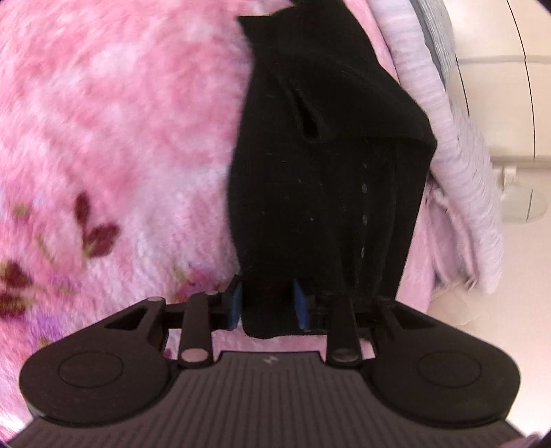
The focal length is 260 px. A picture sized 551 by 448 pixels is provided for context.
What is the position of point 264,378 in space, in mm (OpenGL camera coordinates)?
(-1, -37, -53)

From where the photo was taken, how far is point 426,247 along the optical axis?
65.6 centimetres

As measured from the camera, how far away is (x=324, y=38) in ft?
0.490

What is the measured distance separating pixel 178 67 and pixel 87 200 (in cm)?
8.3

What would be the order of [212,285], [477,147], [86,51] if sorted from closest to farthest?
[86,51] → [212,285] → [477,147]

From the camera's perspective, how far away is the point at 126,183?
0.326 feet

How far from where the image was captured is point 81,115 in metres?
0.081

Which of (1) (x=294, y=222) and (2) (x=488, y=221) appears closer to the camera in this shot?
(1) (x=294, y=222)

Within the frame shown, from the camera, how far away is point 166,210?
11.4 centimetres

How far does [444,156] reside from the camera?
560mm

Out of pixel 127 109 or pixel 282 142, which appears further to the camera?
pixel 282 142

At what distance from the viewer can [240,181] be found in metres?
0.139

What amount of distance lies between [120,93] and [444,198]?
80.6 cm

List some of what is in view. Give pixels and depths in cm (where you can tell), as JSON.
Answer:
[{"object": "pink fluffy blanket", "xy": [121, 138], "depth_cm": 9.6}, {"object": "black ribbed garment", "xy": [327, 165]}, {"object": "pale lilac ribbed blanket", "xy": [458, 162], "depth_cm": 54.2}]

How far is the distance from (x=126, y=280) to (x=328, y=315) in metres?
0.085

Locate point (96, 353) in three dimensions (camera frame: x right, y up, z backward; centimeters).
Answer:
(-4.7, -3.6, -5.2)

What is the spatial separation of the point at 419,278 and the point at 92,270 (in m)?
0.712

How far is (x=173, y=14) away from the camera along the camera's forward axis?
0.338 ft
